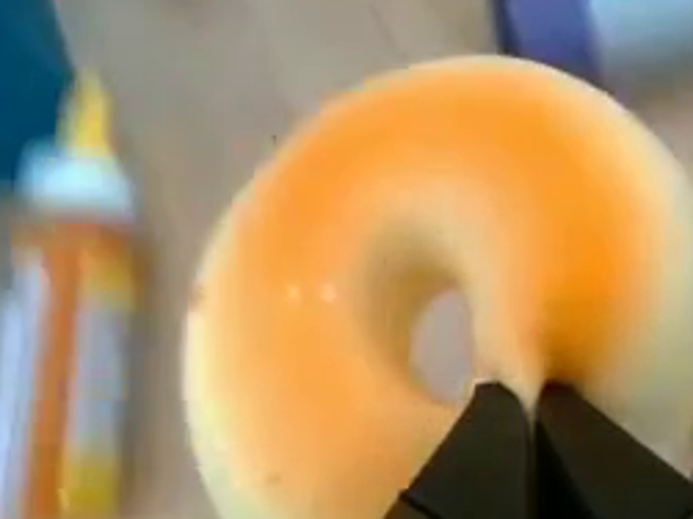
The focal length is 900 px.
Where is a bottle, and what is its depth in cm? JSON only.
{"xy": [56, 462], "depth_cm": 21.3}
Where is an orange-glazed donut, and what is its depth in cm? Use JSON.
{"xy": [473, 180], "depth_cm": 11.7}
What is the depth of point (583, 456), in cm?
8.3
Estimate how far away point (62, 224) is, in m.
0.23
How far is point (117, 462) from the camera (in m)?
0.22
